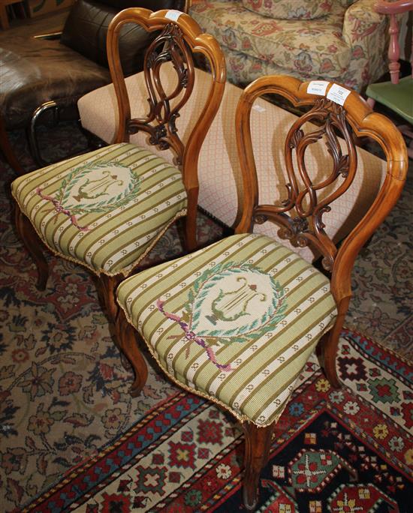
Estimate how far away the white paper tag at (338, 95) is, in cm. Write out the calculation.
Opposite edges: (328, 89), (346, 98)
True size ≈ 3.9 cm
Size in pixels = √((346 − 328)² + (98 − 89)²) = 20 px
Focal length ≈ 500 px
Distance = focal length × true size ÷ size in pixels = 500 × 3.9 ÷ 20 = 97.5 cm
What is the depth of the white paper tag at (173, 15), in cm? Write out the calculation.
Opposite edges: (166, 12), (179, 17)
True size ≈ 3.6 cm
Size in pixels = √((179 − 166)² + (17 − 12)²) = 14 px
Distance = focal length × true size ÷ size in pixels = 500 × 3.6 ÷ 14 = 128.6 cm
